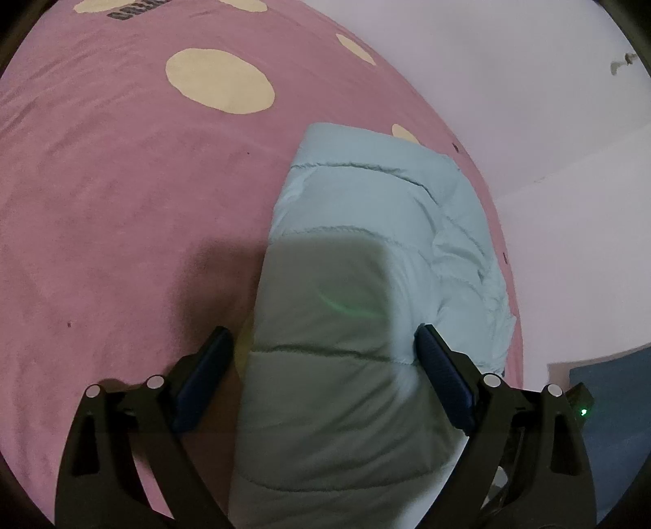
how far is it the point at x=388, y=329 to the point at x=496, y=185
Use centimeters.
98.9 centimeters
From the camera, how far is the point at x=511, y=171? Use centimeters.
71.1 centimeters
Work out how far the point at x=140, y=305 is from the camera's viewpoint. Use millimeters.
87 millimeters
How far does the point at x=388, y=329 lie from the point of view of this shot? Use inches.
4.0 inches
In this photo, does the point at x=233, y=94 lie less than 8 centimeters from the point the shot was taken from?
No
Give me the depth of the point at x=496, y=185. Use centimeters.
78.1 centimeters
